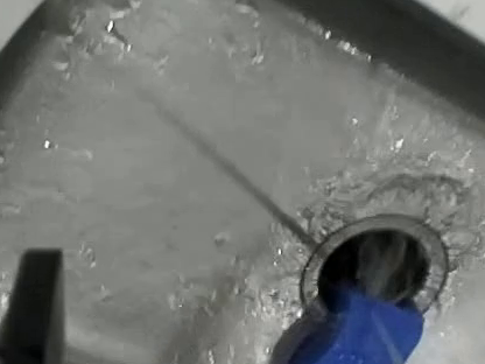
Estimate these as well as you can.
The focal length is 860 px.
The camera sees the blue sponge at (350, 361) at a depth of 70 cm.
In the comparison between the point at (203, 48) and the point at (183, 254), the closer to the camera is the point at (203, 48).
The estimated distance from the point at (330, 220) to the blue sponge at (350, 361) is 13 cm.
The point at (140, 120) sits 55 cm from the camera.
The range from the camera to the point at (237, 357) is 69 cm.
The estimated depth of the point at (330, 220) from the camera is 64 cm.
Out of the point at (384, 229) and the point at (344, 90), closest to the camera is the point at (344, 90).
